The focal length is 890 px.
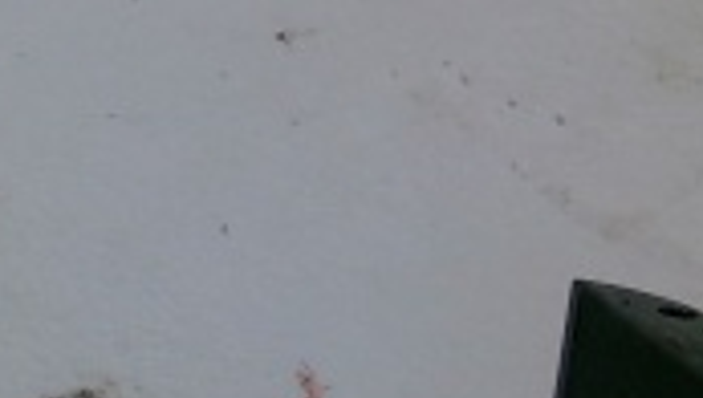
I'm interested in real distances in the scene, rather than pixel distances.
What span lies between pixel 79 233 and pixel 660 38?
0.665 ft

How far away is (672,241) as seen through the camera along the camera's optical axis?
0.807ft

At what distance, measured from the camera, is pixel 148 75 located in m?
0.287

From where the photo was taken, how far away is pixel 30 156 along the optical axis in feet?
0.823

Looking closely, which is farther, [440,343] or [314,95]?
[314,95]

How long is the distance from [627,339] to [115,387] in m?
0.128

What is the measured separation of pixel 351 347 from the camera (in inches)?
8.22

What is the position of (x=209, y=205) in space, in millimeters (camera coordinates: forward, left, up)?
(242, 39, -2)

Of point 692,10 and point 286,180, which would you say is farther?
point 692,10

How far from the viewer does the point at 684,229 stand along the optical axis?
250 mm

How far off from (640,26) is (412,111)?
0.307ft

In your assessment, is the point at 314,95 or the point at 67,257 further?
the point at 314,95

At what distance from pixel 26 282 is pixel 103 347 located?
0.101ft

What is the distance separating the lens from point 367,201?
0.814 feet

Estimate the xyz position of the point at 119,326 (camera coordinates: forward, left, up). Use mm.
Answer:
(206, 55, -31)

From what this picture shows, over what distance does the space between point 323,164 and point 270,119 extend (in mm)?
26

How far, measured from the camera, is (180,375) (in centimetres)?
19.7

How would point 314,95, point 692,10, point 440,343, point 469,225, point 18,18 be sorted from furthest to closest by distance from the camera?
point 692,10, point 18,18, point 314,95, point 469,225, point 440,343

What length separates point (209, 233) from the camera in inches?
9.16

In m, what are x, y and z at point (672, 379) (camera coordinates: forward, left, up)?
(0.090, -0.030, -0.017)

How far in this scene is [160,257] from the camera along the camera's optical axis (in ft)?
0.738

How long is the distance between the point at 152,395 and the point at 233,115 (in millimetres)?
108

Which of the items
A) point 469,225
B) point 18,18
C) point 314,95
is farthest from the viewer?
point 18,18
